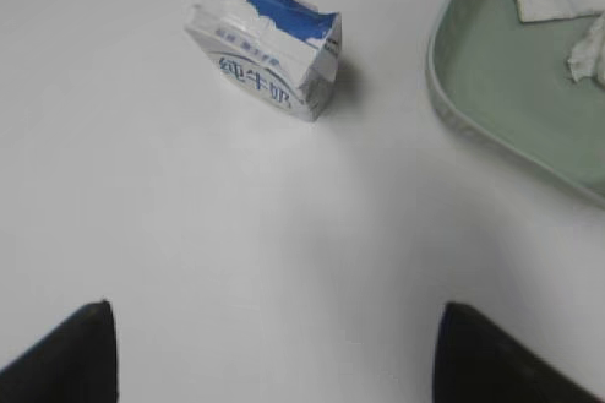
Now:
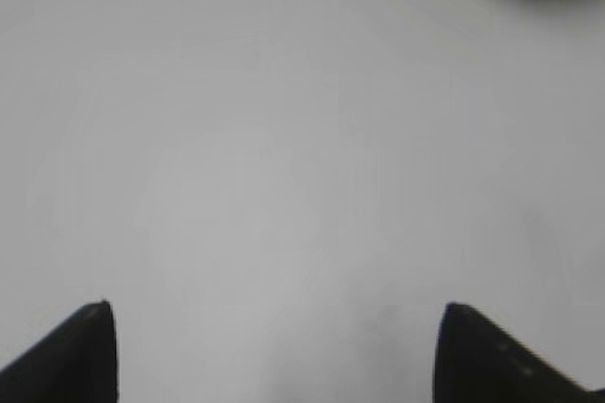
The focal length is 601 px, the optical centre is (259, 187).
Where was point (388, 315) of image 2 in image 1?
out of view
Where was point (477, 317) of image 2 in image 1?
on the gripper
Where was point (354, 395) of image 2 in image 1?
out of view
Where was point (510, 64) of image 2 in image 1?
[573, 287]
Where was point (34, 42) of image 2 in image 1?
[52, 317]
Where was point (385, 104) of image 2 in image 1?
hidden
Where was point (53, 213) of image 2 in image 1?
out of view
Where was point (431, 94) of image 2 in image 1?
hidden
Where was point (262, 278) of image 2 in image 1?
out of view
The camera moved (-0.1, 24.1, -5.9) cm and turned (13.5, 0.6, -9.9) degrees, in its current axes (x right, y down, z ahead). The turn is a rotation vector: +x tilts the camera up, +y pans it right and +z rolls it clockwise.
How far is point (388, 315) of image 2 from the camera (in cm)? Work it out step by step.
In image 1: out of view, so can't triangulate
Depth by eye ≈ 33.7 cm
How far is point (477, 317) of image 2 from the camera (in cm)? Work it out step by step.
In image 1: it moves with the camera, so can't triangulate
Depth by eye ≈ 11.0 cm
